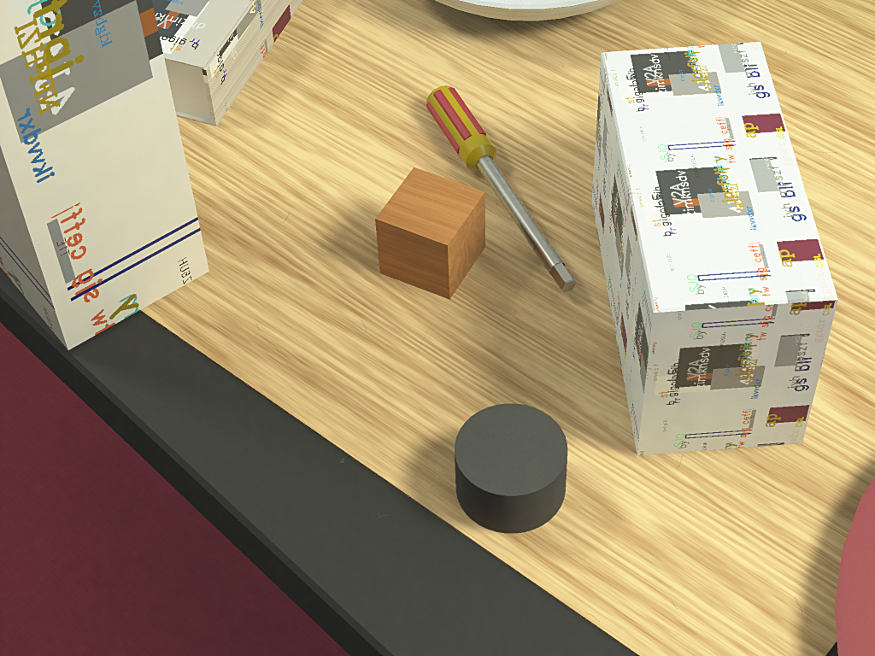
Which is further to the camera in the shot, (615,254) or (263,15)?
(263,15)

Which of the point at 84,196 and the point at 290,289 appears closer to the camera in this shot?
the point at 84,196

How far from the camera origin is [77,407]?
1778mm

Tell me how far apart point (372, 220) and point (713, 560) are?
0.673 ft

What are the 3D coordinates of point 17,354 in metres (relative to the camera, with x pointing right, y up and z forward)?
(-0.483, -0.031, 1.830)

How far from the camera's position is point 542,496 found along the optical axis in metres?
0.54

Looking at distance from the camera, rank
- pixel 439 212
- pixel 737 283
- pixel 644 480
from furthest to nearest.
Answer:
1. pixel 439 212
2. pixel 644 480
3. pixel 737 283

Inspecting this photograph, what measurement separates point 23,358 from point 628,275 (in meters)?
1.37

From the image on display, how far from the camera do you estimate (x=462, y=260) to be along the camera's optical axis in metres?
0.62

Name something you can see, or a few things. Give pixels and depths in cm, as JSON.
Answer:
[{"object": "cap", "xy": [510, 468], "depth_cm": 54.6}, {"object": "block", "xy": [431, 232], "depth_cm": 60.7}]

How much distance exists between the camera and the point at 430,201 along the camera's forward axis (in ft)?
2.03

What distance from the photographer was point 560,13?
695 millimetres

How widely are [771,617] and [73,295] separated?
10.99 inches

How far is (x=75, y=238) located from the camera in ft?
1.91

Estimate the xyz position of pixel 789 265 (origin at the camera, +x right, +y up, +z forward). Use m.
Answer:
(0.116, 0.021, 0.525)

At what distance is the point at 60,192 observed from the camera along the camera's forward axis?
0.56 m

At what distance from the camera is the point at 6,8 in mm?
500

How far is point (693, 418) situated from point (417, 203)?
0.455 feet
